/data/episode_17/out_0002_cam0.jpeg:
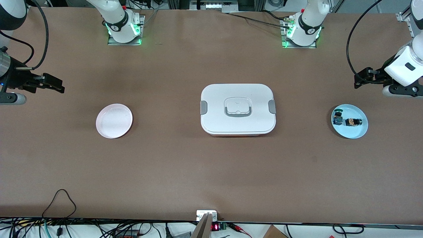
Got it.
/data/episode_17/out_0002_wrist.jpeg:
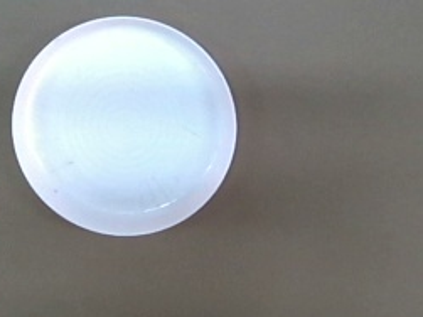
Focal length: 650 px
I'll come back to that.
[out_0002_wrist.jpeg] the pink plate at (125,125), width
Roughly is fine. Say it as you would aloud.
Eighteen centimetres

